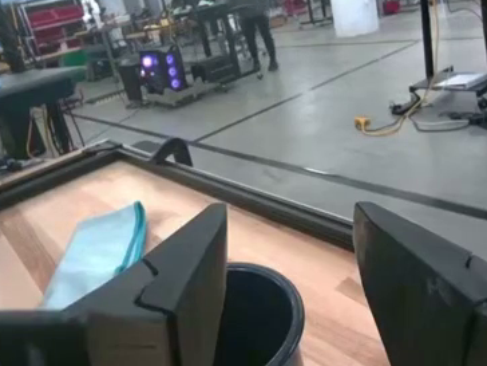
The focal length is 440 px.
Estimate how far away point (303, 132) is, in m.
3.365
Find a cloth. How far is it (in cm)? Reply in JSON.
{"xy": [109, 236], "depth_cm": 50.7}
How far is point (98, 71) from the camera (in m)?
5.844
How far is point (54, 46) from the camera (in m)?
5.473
